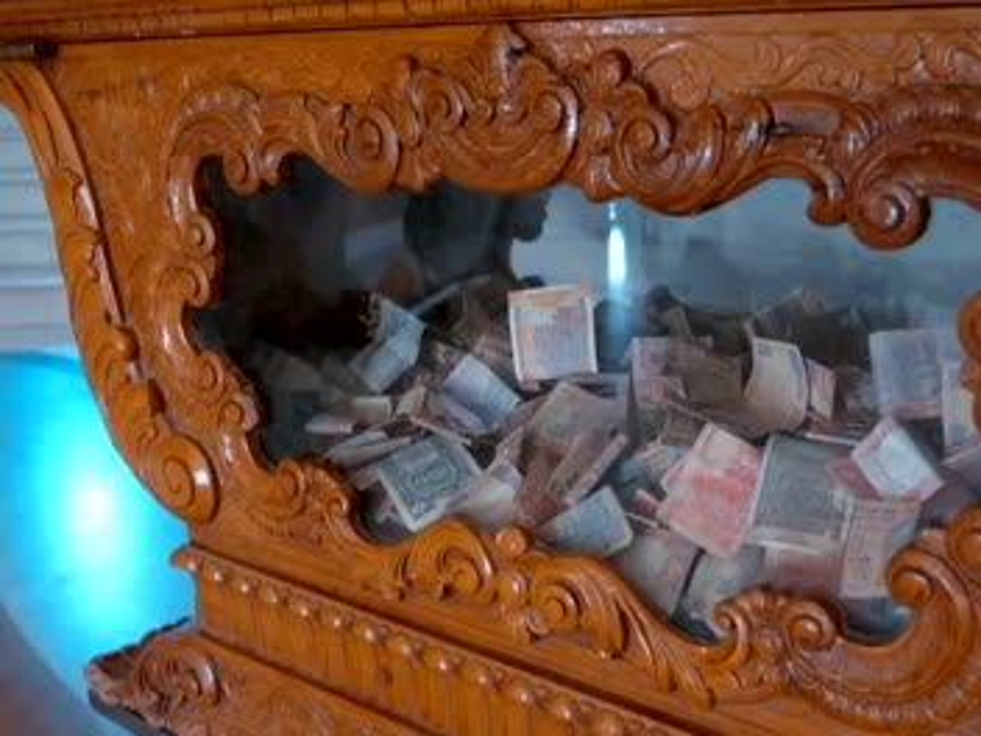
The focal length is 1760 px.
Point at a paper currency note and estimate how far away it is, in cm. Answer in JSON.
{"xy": [712, 492], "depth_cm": 106.5}
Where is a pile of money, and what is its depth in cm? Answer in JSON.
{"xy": [656, 433], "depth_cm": 114.3}
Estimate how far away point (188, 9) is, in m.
1.106
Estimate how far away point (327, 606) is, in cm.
119.8
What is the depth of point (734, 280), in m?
1.148
